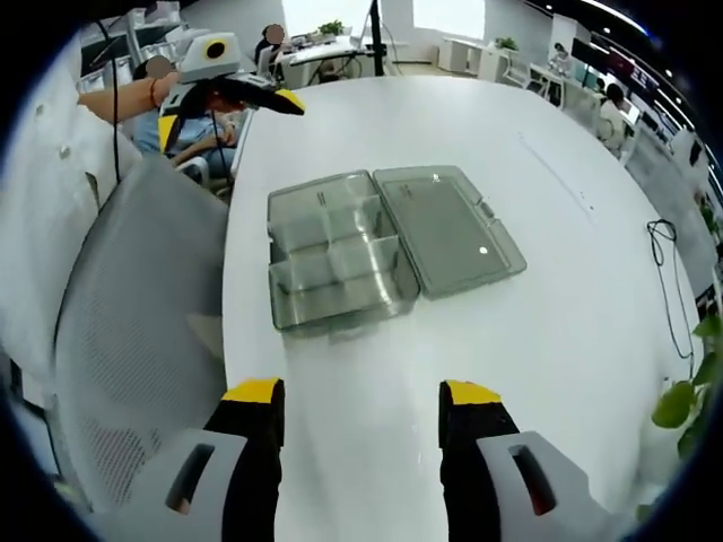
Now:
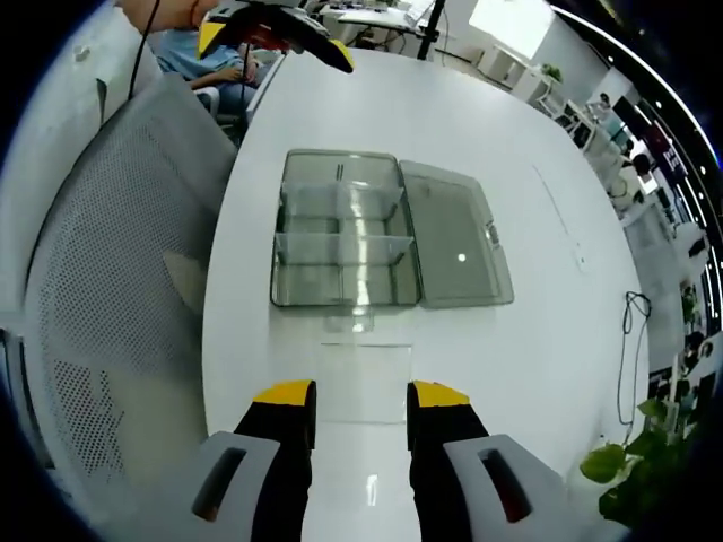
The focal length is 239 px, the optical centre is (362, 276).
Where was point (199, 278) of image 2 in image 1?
[217, 327]
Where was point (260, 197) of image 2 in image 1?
[257, 242]
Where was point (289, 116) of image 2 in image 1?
[268, 165]
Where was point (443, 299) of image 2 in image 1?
[449, 286]
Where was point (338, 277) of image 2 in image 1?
[341, 293]
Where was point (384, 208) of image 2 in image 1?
[370, 219]
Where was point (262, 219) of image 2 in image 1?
[258, 259]
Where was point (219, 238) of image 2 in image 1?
[227, 287]
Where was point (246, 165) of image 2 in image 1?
[238, 217]
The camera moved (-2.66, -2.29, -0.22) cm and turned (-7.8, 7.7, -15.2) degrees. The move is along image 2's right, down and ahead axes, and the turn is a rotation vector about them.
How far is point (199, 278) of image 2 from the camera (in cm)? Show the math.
Match in image 1: (217, 327)
Lens distortion: too large to triangulate
Estimated depth: about 21.0 cm
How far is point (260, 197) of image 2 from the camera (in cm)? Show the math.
Match in image 1: (257, 242)
Lens distortion: too large to triangulate
Estimated depth: about 24.1 cm
